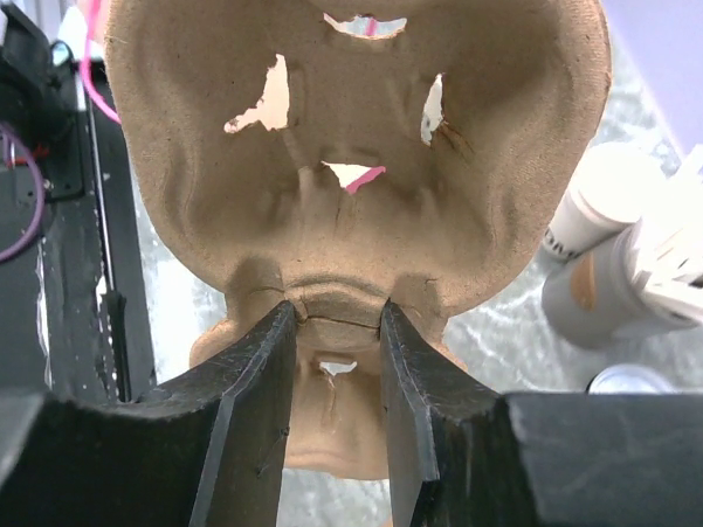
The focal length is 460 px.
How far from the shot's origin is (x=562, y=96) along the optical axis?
9.2 centimetres

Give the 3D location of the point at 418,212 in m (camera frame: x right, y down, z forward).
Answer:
(0.021, -0.016, 0.143)

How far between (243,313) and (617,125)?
2.183 ft

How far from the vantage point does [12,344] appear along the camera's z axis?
18.70 inches

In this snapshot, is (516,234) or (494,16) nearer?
(494,16)

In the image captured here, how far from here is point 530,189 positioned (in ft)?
0.348

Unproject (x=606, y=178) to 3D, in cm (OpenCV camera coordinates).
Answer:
(25.6, -8.6, 45.6)

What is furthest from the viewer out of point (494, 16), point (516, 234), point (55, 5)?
point (55, 5)

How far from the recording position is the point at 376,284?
138 millimetres

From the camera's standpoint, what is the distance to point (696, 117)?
1.957ft

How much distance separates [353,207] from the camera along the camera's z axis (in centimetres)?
14.9

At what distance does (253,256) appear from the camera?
138 mm

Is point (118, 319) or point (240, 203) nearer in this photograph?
point (240, 203)

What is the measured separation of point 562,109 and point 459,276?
0.053 m

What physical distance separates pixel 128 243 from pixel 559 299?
1.602ft

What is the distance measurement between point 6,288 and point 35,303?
37 millimetres

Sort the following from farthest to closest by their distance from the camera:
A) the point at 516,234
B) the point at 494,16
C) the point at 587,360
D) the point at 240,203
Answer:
the point at 587,360 > the point at 240,203 > the point at 516,234 > the point at 494,16

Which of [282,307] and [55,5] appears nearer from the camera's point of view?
[282,307]

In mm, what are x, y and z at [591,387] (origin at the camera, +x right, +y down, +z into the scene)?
(262, 135, 499)

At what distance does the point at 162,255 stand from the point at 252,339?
0.454 metres

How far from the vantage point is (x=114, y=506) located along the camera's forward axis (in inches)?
1.16

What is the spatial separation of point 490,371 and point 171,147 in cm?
47.5

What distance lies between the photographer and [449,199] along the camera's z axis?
0.436 feet
